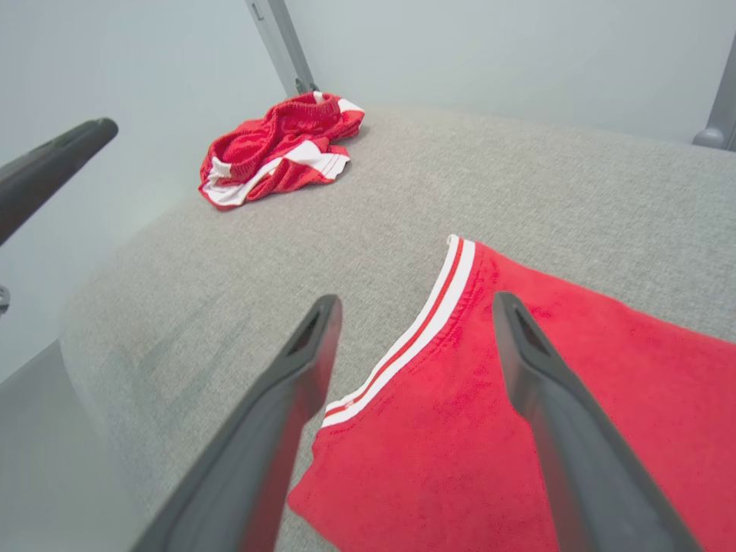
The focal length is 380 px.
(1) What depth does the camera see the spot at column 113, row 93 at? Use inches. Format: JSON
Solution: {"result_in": 30.1}
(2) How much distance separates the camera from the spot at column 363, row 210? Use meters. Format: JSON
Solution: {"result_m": 0.349}
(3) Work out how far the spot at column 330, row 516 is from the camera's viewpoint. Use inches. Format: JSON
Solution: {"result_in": 7.2}
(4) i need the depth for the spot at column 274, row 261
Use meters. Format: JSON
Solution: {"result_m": 0.342}
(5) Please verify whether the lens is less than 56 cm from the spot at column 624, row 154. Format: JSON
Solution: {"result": true}
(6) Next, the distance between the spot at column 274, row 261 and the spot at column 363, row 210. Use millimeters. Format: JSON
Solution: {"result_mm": 91}
